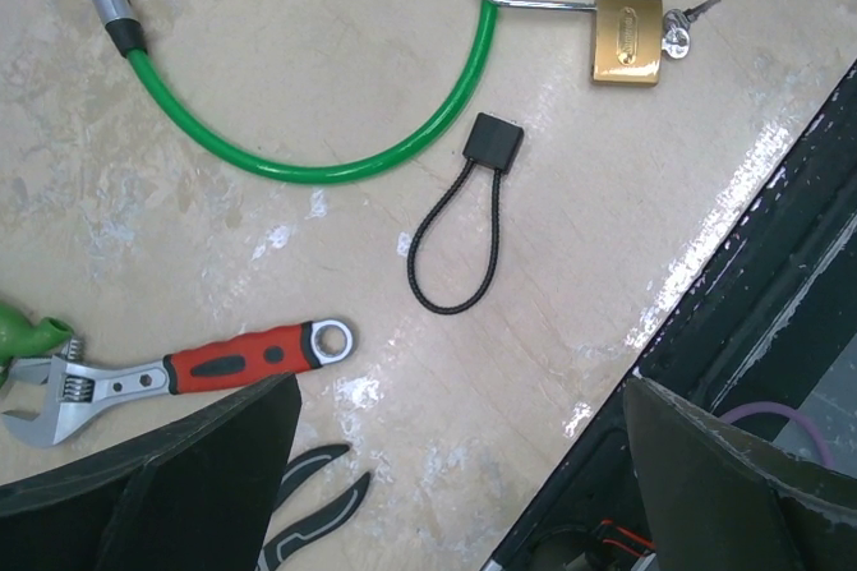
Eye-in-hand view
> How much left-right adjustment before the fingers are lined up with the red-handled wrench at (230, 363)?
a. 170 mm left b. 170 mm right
a. 170 mm left
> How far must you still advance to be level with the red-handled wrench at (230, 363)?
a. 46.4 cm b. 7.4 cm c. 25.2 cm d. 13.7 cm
d. 13.7 cm
